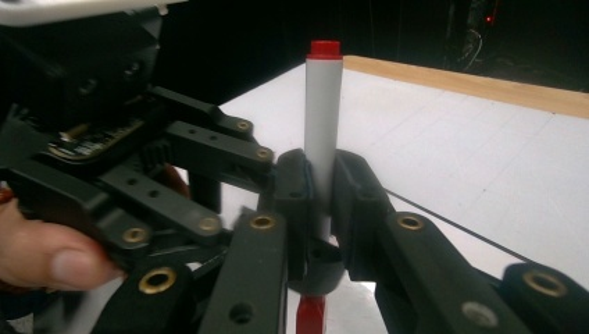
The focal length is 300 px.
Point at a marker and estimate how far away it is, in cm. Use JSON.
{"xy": [324, 64], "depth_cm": 8.4}
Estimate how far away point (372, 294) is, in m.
0.200
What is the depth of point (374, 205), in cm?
7.7
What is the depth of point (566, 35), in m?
1.163
